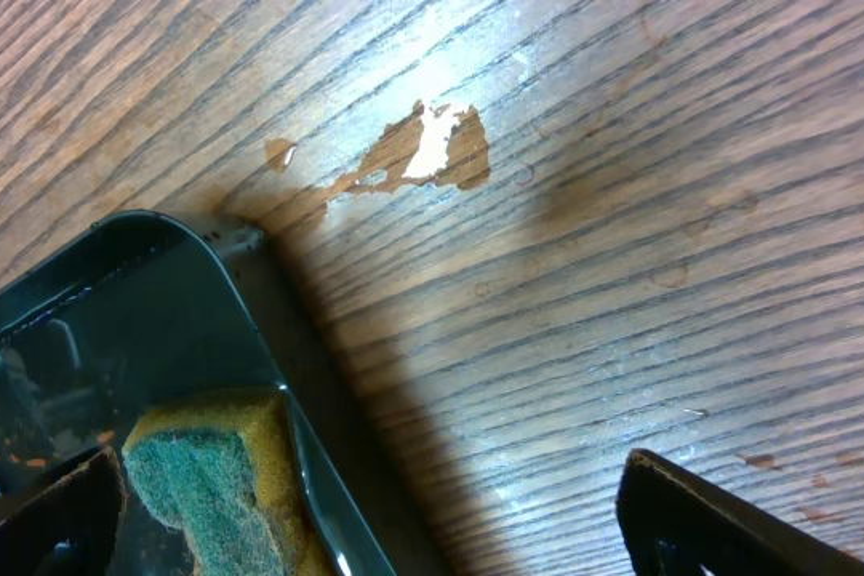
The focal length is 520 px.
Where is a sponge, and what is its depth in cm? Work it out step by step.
Position in the image: (207, 455)
Opposite edges: (153, 518), (295, 477)
Span in the image = sqrt((295 - 153)^2 + (518 - 477)^2) = 148 px
Real span: about 4.8 cm
Distance = focal length * real span / span in the image = 520 * 4.8 / 148 = 16.9 cm
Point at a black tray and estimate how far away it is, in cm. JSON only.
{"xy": [154, 317], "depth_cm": 18.2}
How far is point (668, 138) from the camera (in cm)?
13.4
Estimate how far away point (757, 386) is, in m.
0.145
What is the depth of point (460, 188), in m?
0.150
